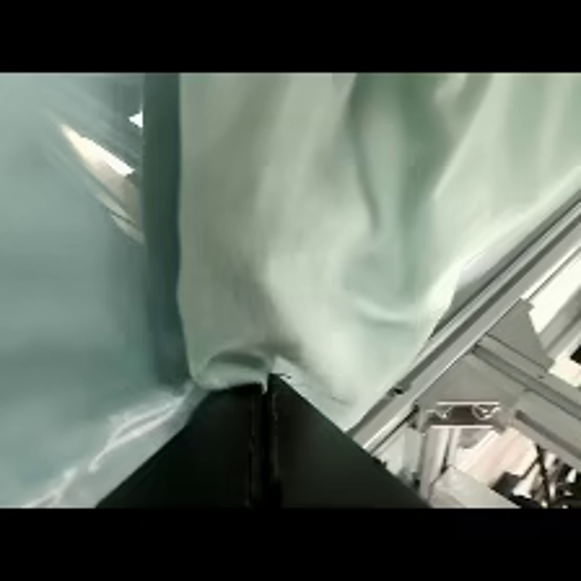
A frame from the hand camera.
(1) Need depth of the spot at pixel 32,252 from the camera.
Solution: It's about 0.110 m away.
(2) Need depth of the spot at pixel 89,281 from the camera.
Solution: It's about 0.121 m away.
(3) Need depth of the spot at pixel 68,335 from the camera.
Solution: It's about 0.125 m away.
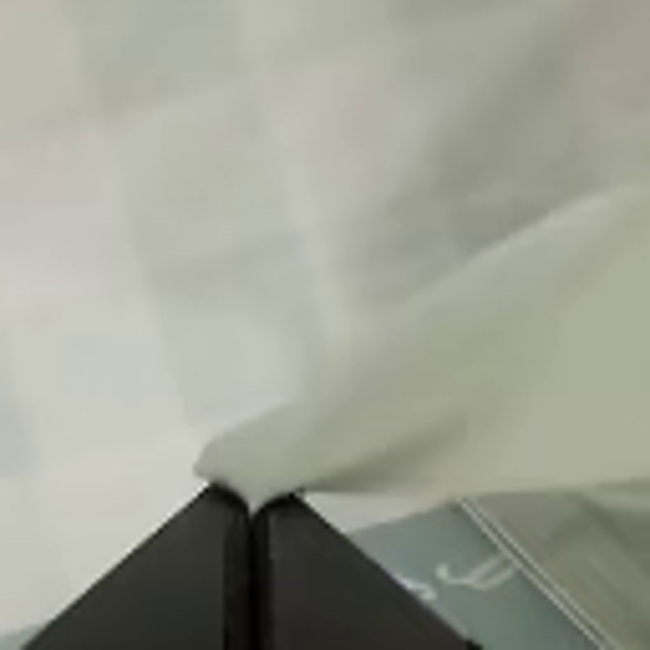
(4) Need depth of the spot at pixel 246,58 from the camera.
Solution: It's about 0.312 m away.
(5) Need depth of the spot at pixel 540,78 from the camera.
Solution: It's about 0.316 m away.
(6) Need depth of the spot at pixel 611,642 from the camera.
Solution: It's about 0.326 m away.
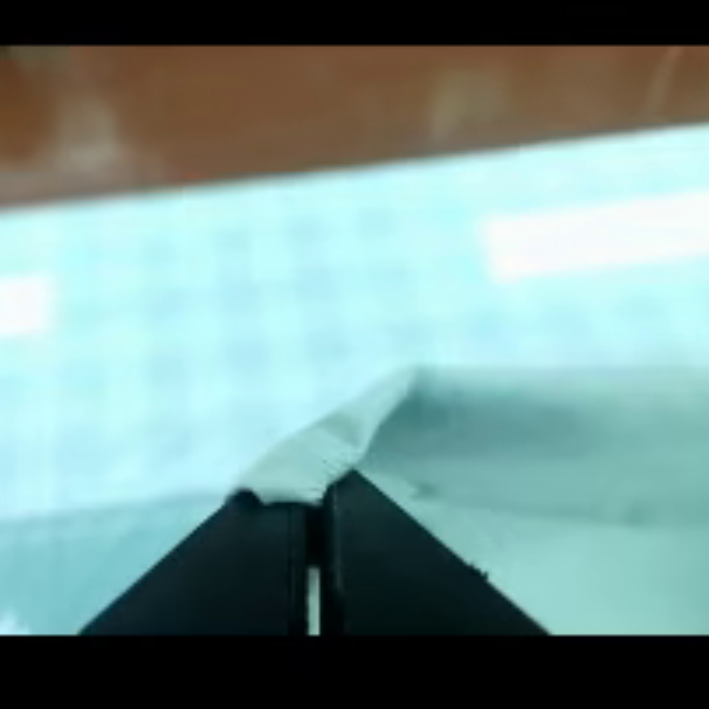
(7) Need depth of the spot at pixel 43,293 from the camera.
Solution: It's about 0.838 m away.
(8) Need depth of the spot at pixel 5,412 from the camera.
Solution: It's about 0.766 m away.
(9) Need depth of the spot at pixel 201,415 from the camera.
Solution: It's about 0.767 m away.
